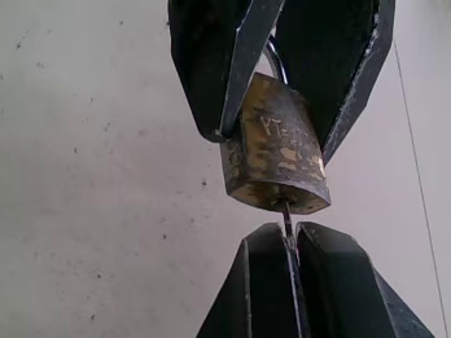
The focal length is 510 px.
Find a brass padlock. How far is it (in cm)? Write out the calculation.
Pixel: (271, 157)
Opposite edges: (221, 155), (316, 136)
Span in pixels = √((316 − 221)² + (155 − 136)²) = 97 px
Actual span ≈ 1.9 cm
Depth = focal length × actual span ÷ span in pixels = 510 × 1.9 ÷ 97 = 10.0 cm
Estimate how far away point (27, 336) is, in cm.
13.2
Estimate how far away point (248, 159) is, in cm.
9.1
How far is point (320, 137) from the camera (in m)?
0.105
